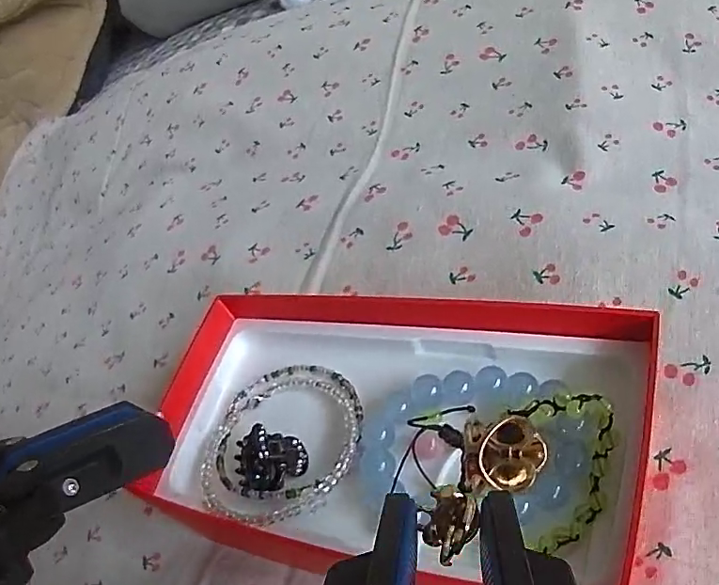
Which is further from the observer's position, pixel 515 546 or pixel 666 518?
pixel 666 518

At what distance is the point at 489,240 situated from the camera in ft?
0.87

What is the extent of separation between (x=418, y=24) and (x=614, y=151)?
19.3 centimetres

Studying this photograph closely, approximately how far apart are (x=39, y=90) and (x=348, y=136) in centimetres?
64.0

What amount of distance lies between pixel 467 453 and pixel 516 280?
4.01 inches

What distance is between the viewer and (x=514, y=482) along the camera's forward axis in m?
0.16

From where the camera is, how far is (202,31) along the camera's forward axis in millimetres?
728

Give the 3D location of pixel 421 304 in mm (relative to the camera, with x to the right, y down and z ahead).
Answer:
(21, 4, 201)

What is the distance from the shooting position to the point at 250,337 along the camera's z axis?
0.805ft

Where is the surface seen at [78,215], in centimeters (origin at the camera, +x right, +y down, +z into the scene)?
(-28.5, -8.3, 53.4)

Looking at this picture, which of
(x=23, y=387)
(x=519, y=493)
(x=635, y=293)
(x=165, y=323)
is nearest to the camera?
(x=519, y=493)

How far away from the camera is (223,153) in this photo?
43.1 cm

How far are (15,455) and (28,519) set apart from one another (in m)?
0.05

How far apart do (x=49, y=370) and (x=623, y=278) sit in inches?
14.39

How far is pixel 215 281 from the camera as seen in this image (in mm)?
336

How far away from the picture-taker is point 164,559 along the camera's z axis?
0.23m

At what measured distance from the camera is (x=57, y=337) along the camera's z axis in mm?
392

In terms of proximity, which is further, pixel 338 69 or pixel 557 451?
pixel 338 69

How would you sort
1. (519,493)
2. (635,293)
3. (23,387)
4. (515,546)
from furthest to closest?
(23,387) > (635,293) > (519,493) > (515,546)

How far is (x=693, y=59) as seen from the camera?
0.28 meters

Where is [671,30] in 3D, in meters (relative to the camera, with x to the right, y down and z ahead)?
(0.185, -0.171, 0.298)

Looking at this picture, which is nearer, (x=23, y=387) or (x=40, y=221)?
(x=23, y=387)

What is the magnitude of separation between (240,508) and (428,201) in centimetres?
18.1
